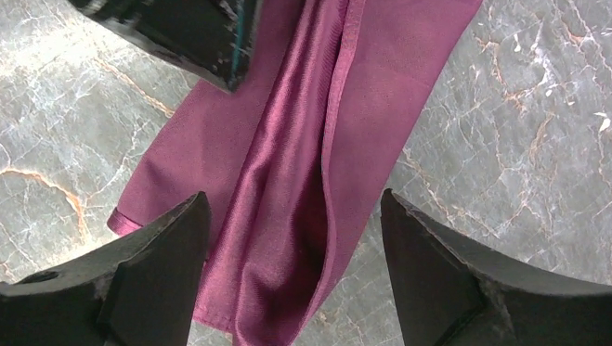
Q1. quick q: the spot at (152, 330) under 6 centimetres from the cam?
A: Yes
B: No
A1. B: No

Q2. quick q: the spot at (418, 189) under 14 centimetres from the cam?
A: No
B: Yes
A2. A: No

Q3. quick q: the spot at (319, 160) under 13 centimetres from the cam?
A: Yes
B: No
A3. B: No

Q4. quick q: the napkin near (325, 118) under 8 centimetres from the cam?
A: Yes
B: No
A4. B: No

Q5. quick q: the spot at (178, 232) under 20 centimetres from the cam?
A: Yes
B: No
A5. A: Yes

